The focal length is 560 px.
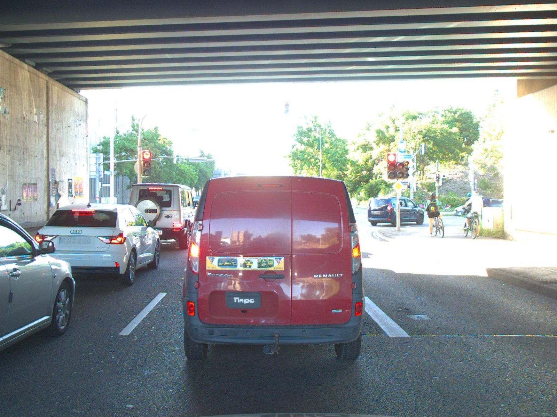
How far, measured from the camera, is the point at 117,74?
1748 cm

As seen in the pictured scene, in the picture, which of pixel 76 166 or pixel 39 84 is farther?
pixel 76 166

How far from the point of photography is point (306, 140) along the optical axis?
73.1 metres

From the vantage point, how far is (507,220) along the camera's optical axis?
783 inches

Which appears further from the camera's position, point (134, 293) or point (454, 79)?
point (454, 79)

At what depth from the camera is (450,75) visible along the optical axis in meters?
18.3

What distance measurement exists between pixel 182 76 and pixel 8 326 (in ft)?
47.2

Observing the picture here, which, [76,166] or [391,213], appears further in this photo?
[391,213]

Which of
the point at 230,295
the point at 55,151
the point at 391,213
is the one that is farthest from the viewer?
the point at 391,213

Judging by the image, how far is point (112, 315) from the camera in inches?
298

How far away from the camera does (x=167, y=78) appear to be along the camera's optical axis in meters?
18.3

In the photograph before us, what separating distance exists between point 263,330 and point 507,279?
796cm

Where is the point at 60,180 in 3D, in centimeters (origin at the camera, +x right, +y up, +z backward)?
(-671, 83, -1721)

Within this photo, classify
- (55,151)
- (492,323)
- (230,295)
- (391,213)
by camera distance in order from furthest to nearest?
1. (391,213)
2. (55,151)
3. (492,323)
4. (230,295)

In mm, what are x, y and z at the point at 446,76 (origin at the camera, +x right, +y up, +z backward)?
(5466, 4118, -18319)

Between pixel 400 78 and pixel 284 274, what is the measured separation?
14.7 metres

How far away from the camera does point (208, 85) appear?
19.3 metres

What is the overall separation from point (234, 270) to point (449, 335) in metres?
3.09

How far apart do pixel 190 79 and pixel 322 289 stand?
1429 cm

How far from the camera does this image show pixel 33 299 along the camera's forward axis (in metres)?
5.41

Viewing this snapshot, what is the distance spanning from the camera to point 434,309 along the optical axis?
8351mm

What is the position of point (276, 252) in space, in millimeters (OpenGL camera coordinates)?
(-13, -375, -5075)

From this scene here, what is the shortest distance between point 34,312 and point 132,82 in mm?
14256
